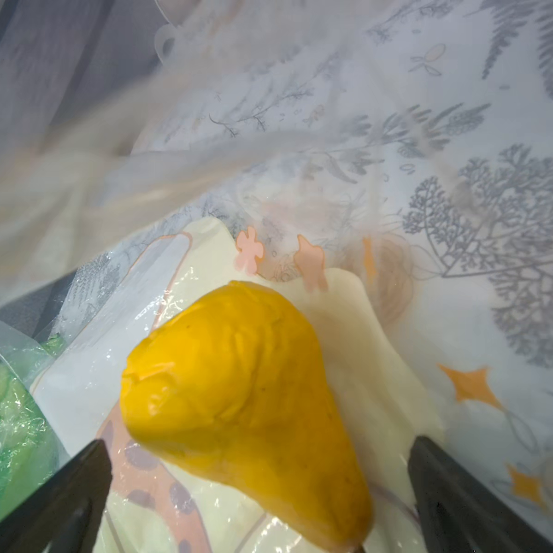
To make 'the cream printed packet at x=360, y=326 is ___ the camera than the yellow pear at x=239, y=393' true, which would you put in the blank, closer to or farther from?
Farther from.
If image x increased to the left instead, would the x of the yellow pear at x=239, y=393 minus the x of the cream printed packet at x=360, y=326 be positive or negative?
Positive.
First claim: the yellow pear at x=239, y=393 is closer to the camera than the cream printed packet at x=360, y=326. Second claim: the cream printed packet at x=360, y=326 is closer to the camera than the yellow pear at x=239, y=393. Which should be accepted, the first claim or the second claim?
The first claim.
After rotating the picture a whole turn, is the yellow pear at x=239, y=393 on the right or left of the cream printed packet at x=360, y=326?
Left.
